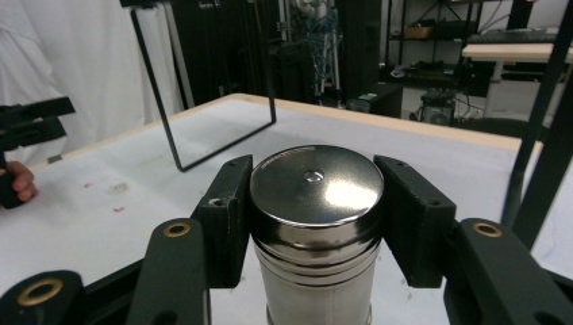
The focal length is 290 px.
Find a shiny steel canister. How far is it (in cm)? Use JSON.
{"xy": [316, 183], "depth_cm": 7.5}
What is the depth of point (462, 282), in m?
0.062
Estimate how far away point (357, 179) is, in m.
0.077
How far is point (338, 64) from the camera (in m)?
2.412
